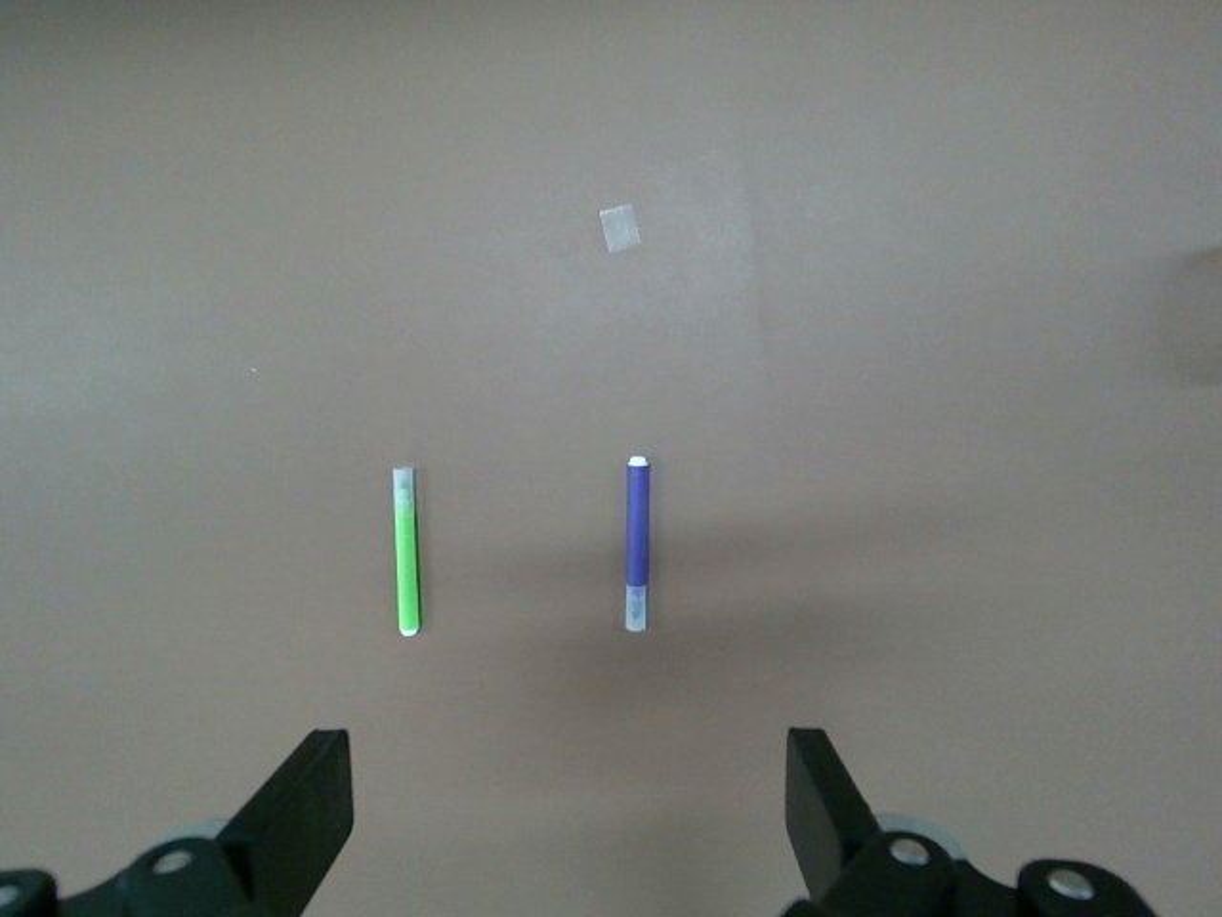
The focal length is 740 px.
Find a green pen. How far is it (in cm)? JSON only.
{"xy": [405, 551], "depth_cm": 56.3}
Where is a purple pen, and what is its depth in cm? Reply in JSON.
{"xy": [634, 545], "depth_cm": 55.0}
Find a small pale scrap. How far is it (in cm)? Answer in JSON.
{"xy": [621, 230], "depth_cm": 52.2}
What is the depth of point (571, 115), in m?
0.513
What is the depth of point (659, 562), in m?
0.557
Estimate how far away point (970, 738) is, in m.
0.554
